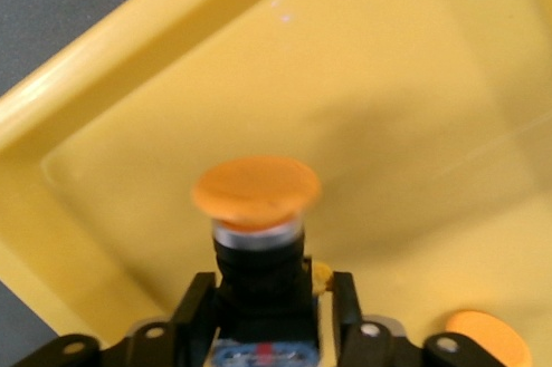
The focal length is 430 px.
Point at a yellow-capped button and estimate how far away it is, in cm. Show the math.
Pixel: (256, 191)
Endpoints: (195, 202), (320, 183)
Size in pixels = √((320 - 195)² + (202 - 183)²) = 126 px
True size ≈ 3.9 cm
Depth = focal length · true size / size in pixels = 430 · 3.9 / 126 = 13.3 cm
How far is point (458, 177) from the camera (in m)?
0.197
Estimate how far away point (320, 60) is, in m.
0.178
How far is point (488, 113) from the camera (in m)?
0.187
